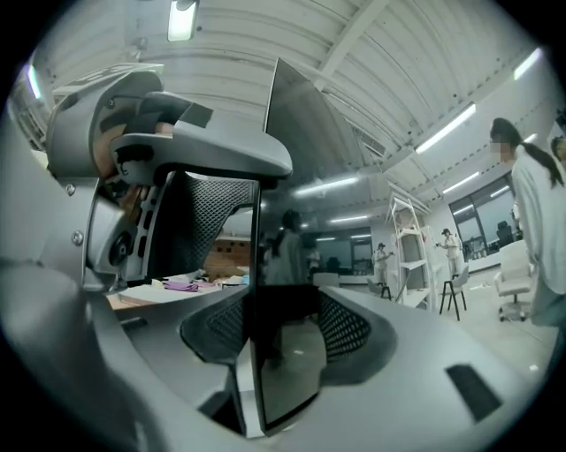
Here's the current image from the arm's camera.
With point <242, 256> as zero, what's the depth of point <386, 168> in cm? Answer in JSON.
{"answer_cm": 90}
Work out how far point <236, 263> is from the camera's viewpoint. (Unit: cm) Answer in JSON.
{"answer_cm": 111}
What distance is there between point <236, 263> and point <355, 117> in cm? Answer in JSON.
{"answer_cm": 227}
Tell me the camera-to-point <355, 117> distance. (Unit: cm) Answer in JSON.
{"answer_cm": 140}
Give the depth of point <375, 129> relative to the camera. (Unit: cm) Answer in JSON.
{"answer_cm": 151}
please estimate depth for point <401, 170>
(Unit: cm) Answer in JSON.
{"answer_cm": 230}
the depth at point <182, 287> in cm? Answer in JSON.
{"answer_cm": 45}
